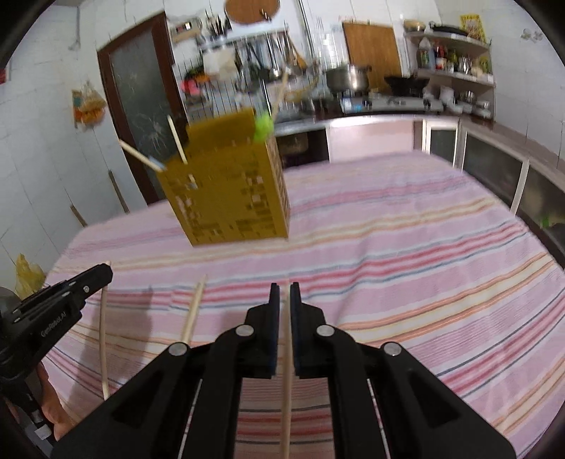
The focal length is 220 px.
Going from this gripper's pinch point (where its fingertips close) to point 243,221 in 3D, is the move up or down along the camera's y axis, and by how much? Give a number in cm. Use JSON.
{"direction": "up", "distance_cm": 5.0}

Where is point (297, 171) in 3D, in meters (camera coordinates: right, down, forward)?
(0.028, -0.122, 0.425)

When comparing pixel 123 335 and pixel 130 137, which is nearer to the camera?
pixel 123 335

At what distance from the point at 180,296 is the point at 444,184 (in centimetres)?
43.5

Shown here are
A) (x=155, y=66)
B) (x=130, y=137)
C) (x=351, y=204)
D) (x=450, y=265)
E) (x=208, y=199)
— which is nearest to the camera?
(x=450, y=265)

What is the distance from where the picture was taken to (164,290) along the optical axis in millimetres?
242

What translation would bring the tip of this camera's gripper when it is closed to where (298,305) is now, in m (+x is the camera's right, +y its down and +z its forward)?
(0.006, -0.002, -0.032)

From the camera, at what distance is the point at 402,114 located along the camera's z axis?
0.88 metres

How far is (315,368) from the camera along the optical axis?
0.06 meters

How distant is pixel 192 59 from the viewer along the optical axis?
3.362 feet

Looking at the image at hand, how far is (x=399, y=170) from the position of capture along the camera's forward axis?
14.13 inches

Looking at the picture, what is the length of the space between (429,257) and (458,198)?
154mm

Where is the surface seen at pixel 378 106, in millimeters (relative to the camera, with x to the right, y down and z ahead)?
(490, -647, 907)

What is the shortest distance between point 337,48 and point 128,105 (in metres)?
1.60

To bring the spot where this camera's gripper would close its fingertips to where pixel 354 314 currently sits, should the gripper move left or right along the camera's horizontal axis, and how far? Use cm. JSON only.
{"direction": "right", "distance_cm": 6.1}

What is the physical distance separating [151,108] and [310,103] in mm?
1157

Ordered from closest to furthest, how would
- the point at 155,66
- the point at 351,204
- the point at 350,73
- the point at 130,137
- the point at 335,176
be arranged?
the point at 351,204, the point at 335,176, the point at 350,73, the point at 155,66, the point at 130,137

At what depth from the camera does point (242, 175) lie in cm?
23.6

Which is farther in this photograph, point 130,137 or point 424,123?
point 130,137

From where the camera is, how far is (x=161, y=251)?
310mm

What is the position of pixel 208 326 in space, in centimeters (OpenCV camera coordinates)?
(-7.4, 9.4, 19.4)

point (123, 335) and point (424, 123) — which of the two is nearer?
point (123, 335)

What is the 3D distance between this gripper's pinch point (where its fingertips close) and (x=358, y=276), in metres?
0.10

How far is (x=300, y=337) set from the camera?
0.253 ft

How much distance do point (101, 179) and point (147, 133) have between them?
0.56 m

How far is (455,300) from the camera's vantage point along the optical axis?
148 mm

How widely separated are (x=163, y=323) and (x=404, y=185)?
0.40m
